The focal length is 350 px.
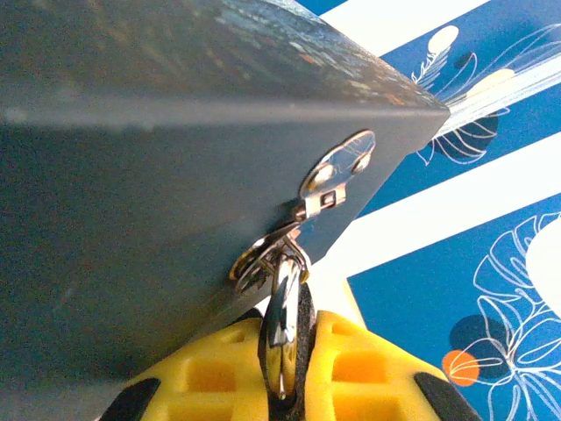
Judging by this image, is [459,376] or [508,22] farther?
[459,376]

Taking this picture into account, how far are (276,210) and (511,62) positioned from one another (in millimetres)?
801

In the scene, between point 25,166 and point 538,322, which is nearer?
point 25,166

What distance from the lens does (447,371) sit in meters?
0.63

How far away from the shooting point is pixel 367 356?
7.1 cm

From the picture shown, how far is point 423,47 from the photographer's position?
0.54m

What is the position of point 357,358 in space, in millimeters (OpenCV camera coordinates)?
(16, 31, 72)

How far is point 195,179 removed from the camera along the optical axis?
4.8cm

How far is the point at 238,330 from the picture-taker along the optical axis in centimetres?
8.4

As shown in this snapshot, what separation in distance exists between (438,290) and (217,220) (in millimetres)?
713

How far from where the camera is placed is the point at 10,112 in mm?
29

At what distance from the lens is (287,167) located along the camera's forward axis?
0.06 meters

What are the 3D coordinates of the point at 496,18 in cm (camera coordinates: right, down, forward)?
(33.8, -29.8, 53.6)

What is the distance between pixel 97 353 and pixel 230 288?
0.03m

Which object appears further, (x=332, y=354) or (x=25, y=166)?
(x=332, y=354)

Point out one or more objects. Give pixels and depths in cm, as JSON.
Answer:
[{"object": "padlock", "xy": [283, 321], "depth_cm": 6.6}, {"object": "silver hasp", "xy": [337, 171], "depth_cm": 7.7}]

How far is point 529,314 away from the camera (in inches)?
24.44

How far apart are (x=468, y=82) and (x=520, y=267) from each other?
374 millimetres
